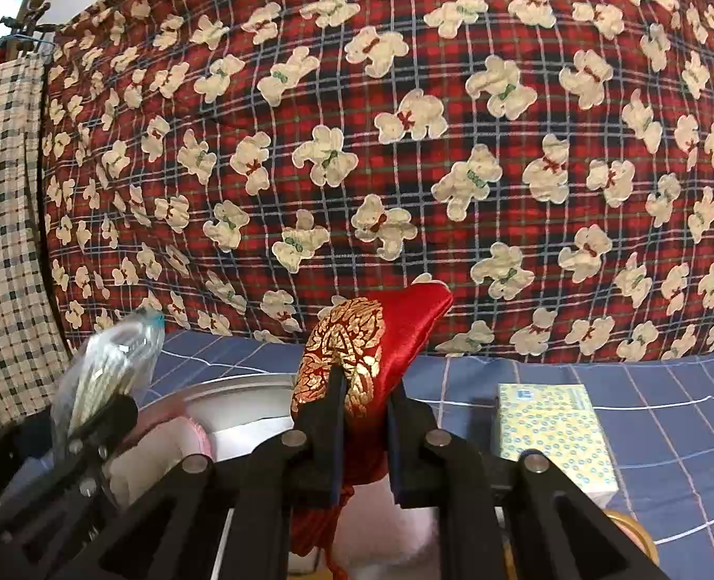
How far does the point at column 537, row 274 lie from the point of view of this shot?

Roughly 33.6 centimetres

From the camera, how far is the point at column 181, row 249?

Roughly 44.1 centimetres

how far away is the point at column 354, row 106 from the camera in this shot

Roughly 30.9 centimetres

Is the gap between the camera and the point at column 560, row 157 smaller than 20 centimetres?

No

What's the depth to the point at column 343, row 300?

Roughly 40.4 centimetres

